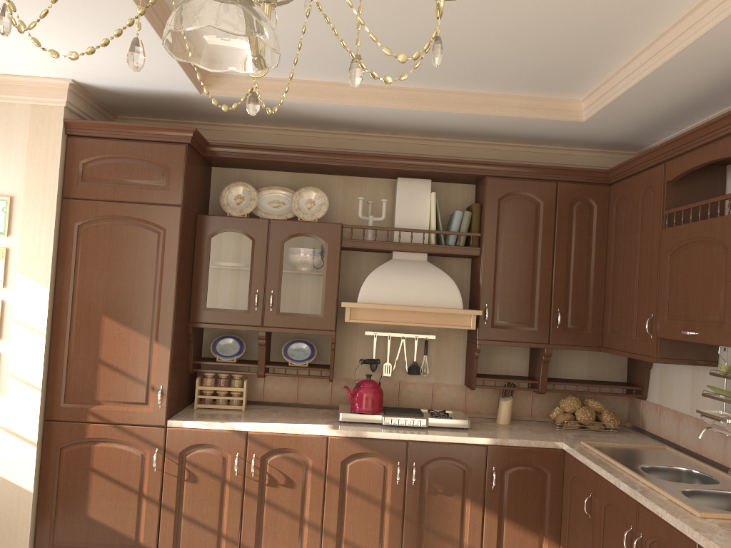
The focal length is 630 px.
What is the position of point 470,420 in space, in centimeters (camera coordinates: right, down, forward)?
(61, 85, 368)

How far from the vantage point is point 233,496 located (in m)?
3.16

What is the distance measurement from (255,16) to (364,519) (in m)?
3.04

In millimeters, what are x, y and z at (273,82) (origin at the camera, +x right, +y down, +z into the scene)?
(-474, -982, 3244)

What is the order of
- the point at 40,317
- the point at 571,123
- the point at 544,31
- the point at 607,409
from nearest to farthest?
the point at 544,31 < the point at 40,317 < the point at 571,123 < the point at 607,409

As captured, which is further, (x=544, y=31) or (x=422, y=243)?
(x=422, y=243)

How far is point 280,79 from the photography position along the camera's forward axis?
3230 mm

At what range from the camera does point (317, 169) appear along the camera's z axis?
370cm

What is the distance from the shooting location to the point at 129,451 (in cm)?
316

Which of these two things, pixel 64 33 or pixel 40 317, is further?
pixel 40 317

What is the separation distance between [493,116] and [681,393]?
1.73m

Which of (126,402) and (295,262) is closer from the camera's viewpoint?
(126,402)

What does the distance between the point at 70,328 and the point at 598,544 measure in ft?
8.80

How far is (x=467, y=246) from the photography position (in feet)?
12.2

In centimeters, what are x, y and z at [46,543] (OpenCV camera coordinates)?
(-157, 133, 313)

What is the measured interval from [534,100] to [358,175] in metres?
1.11

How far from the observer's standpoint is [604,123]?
10.9ft

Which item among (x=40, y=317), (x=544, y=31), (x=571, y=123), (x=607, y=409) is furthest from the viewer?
(x=607, y=409)

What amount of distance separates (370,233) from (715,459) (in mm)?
2062

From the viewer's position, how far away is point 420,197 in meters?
3.67

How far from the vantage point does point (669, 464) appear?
2.87 metres

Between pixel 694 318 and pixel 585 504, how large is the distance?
0.96 meters

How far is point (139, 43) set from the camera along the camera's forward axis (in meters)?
0.65
